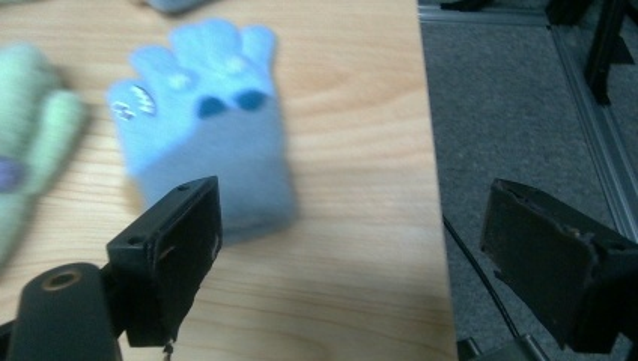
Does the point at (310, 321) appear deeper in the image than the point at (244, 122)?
No.
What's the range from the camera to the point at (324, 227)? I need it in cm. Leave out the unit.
13.3
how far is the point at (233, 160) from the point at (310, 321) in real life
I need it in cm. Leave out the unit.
6.9
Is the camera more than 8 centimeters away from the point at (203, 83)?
Yes.
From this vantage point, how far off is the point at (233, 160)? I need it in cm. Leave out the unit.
13.4
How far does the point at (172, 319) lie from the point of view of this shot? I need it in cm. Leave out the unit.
6.8
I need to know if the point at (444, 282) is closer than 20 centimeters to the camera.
Yes.
